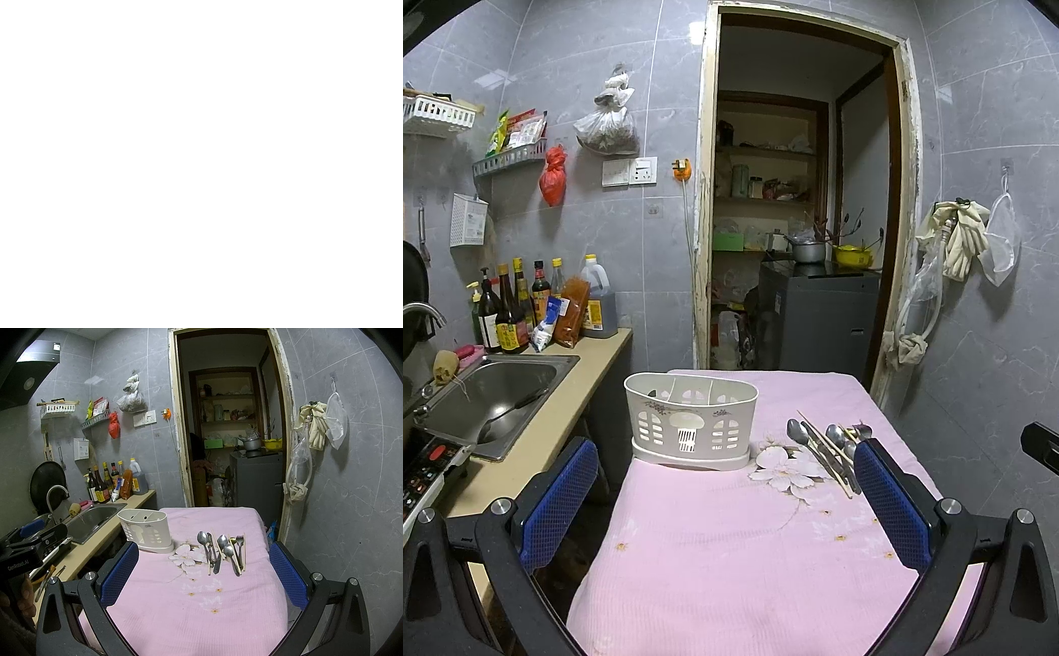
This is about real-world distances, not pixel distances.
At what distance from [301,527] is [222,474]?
132.6 centimetres

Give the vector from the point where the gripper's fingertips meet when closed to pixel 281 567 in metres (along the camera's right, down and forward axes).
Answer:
(0.051, 0.009, -0.044)

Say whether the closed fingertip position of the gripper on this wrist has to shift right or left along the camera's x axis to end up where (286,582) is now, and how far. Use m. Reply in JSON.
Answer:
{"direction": "right", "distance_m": 0.051}

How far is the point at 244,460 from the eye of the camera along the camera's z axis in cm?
124.5

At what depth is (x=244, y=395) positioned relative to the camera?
173.7 cm

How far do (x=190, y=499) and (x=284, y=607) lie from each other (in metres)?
0.913

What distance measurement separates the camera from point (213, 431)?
2081 mm

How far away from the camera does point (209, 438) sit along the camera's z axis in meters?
2.009

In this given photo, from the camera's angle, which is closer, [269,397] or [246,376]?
[269,397]

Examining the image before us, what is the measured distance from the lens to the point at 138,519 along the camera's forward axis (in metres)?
0.514

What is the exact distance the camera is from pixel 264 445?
1.364 metres

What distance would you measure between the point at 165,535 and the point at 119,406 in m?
0.869

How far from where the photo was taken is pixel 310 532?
81.6 centimetres

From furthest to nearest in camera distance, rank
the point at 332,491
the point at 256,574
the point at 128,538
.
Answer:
the point at 332,491 > the point at 128,538 > the point at 256,574

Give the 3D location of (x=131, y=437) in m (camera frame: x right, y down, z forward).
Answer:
(-0.497, -0.418, 0.937)

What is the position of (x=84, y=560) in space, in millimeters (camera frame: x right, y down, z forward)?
(-442, 234, 419)

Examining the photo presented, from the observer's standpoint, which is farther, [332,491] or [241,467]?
[241,467]

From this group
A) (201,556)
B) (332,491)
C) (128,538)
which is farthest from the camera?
(332,491)

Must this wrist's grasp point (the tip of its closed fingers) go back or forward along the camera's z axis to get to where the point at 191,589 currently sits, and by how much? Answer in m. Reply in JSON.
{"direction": "forward", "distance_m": 0.206}

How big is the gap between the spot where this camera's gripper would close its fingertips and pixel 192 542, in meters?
0.404

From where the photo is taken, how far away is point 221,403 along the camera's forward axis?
191.3 centimetres

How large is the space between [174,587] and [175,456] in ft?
2.614

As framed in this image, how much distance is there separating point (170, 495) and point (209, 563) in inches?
28.68

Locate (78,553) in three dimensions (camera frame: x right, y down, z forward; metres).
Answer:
(-0.496, 0.223, 0.443)

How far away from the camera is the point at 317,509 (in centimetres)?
73.8

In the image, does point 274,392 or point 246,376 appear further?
point 246,376

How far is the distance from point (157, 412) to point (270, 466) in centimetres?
100.8
